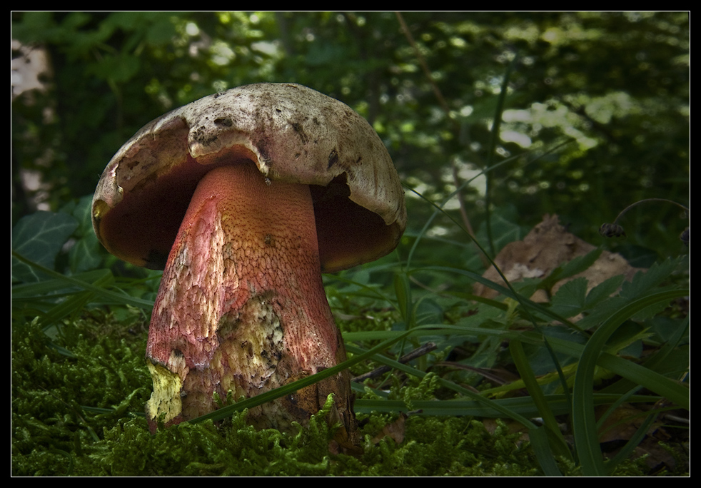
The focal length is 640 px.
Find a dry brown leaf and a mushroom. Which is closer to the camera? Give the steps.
Dry brown leaf: at (551, 257), depth ≈ 42.7 cm
Mushroom: at (249, 243), depth ≈ 24.8 cm
Depths: 24.8 < 42.7
Closer to the camera: mushroom
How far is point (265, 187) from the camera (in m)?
0.256
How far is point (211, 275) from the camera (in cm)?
24.3
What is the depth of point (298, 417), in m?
0.227
